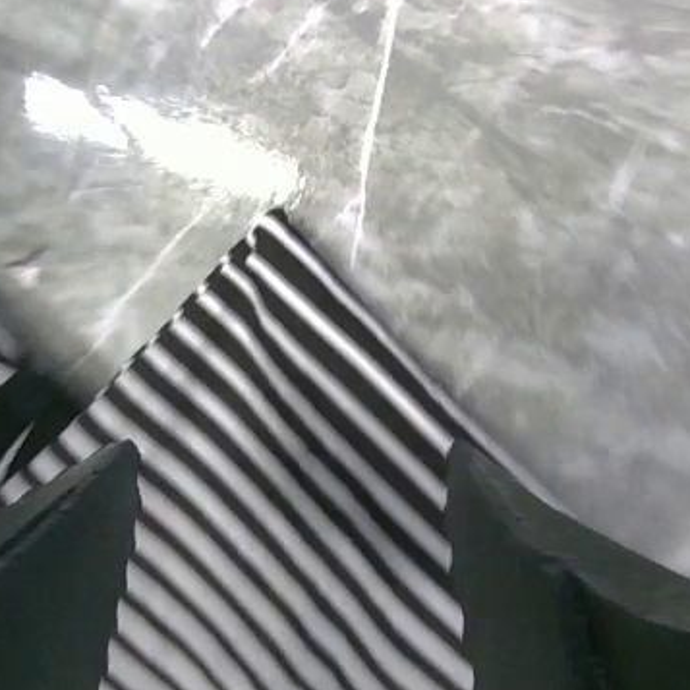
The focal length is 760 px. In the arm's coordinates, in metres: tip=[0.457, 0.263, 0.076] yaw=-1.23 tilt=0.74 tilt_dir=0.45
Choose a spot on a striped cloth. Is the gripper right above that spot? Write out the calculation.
Striped cloth: pixel (288, 681)
Spot straight below the gripper: (315, 411)
Gap right in the picture: about -0.008 m
Gap up in the picture: about -0.077 m
Picture right, in the arm's axes = (cos(yaw), sin(yaw)) = (cos(-1.23), sin(-1.23)) = (0.334, -0.942)
Picture up, in the arm's axes = (-sin(yaw), cos(yaw)) = (0.942, 0.334)
Move = gap right * picture right + gap up * picture up = -0.008 * (0.334, -0.942) + (-0.077) * (0.942, 0.334) = (-0.075, -0.018) m
Target = tip + move = (0.457, 0.263) + (-0.075, -0.018) = (0.382, 0.245) m
Length of the move = sqrt((-0.075)^2 + (-0.018)^2) = 0.077 m
Lined up (within 0.02 m)? 0.077 >= 0.02, so no
